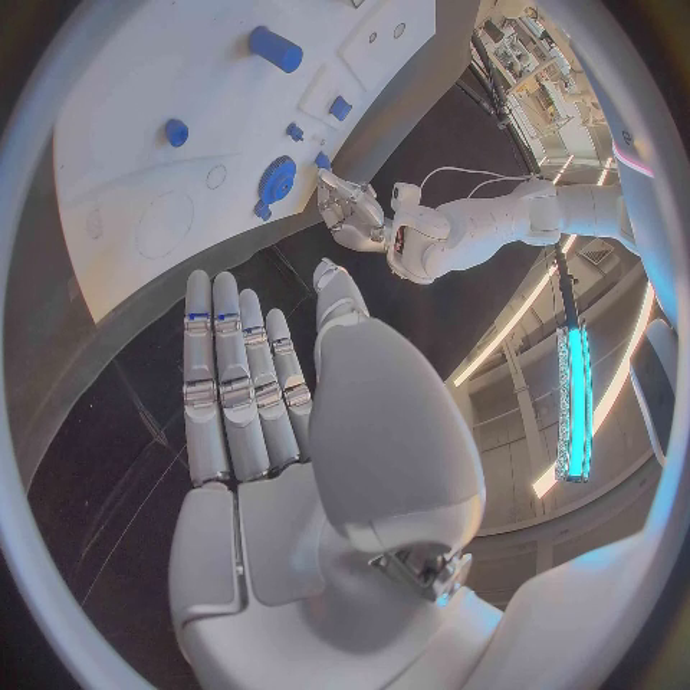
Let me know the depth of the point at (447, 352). The point at (447, 352) is at a depth of 116.6 cm.
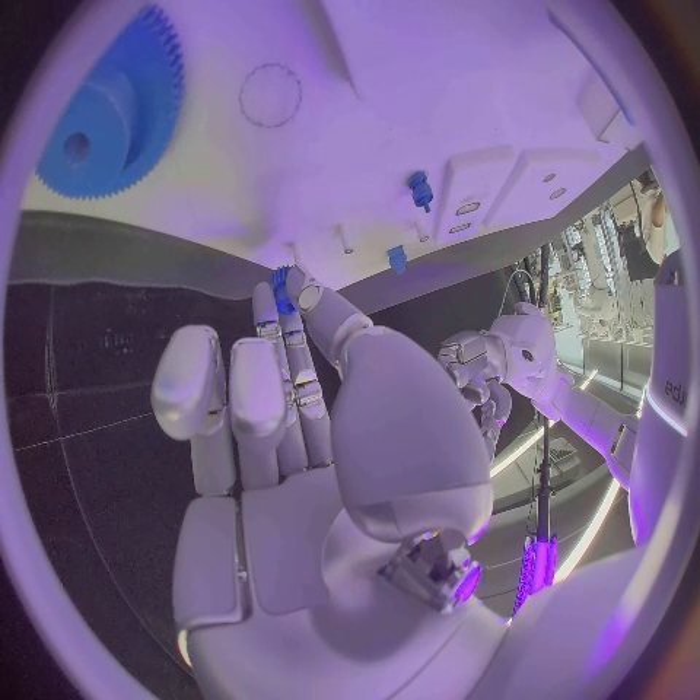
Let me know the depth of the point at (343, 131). The point at (343, 131) is at a depth of 7.2 cm.
